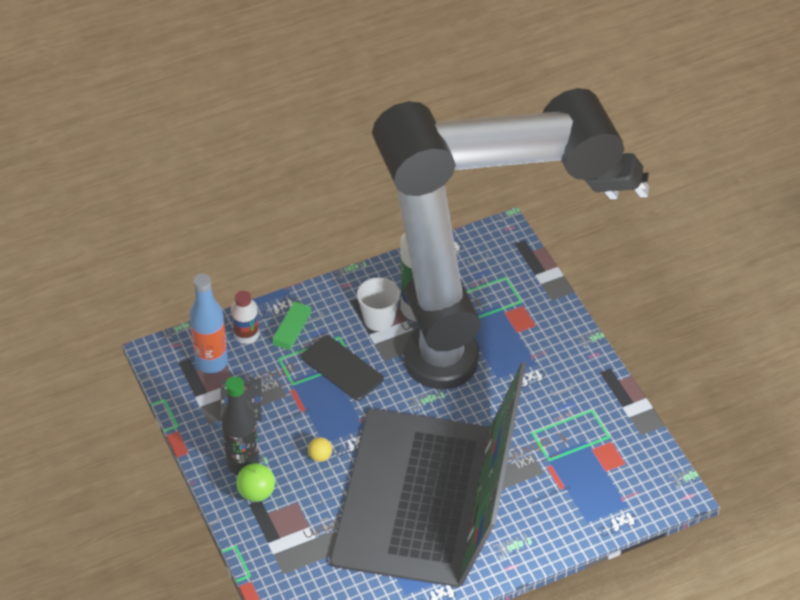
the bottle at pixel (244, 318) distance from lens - 3.77 metres.
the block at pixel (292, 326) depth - 3.83 metres.
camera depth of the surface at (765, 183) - 5.22 metres.
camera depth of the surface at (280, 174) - 5.25 metres.
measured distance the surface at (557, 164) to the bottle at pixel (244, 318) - 1.69 metres.
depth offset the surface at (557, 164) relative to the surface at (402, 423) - 1.57 metres.
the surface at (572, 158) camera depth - 3.40 metres.
